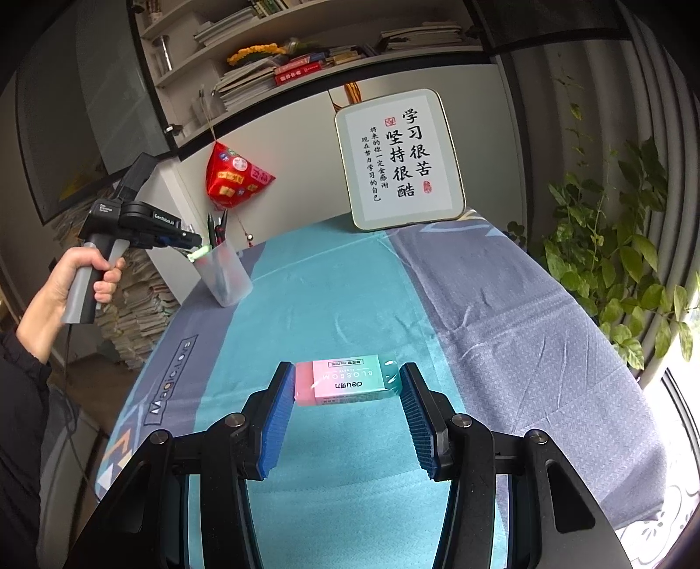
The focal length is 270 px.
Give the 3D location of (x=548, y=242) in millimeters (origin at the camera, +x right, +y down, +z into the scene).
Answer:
(384, -108, 404)

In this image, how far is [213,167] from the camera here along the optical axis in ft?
1.888

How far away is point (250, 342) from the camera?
30.7 cm

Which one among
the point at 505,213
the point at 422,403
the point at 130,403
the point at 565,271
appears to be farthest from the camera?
the point at 505,213

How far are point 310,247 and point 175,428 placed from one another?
36.3cm

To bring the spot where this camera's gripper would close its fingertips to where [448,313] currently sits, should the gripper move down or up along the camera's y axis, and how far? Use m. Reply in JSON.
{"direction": "up", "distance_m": 0.023}

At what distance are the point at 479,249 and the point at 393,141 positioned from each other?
9.16 inches

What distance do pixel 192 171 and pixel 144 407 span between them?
707 mm

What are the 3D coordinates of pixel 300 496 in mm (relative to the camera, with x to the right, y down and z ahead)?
(-32, 135, 147)

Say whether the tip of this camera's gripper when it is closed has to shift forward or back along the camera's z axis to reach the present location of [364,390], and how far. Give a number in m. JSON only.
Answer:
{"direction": "back", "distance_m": 0.018}

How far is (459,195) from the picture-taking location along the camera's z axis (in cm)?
37.3

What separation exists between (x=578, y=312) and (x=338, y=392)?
22.4 centimetres

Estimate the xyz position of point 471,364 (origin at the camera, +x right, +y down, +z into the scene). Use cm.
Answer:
(9.6, 5.0, 18.9)

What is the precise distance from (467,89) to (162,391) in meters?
0.955

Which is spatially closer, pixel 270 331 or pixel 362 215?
pixel 270 331

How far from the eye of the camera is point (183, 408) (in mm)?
245

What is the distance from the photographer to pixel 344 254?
405 millimetres

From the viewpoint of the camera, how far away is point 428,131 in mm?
360

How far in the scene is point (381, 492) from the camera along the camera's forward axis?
137 millimetres

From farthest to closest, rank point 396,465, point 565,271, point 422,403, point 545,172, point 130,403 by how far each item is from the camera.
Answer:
point 545,172 → point 565,271 → point 130,403 → point 396,465 → point 422,403

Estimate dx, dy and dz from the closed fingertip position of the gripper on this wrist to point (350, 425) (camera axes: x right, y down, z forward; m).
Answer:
(0.001, 0.057, 0.056)

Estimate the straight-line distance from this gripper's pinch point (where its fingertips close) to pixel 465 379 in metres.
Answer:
0.104

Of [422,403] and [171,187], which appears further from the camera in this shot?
[171,187]

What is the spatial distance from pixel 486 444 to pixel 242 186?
725 mm

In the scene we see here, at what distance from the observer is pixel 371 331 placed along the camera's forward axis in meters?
0.260

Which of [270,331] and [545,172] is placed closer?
[270,331]

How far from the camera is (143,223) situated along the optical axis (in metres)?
0.228
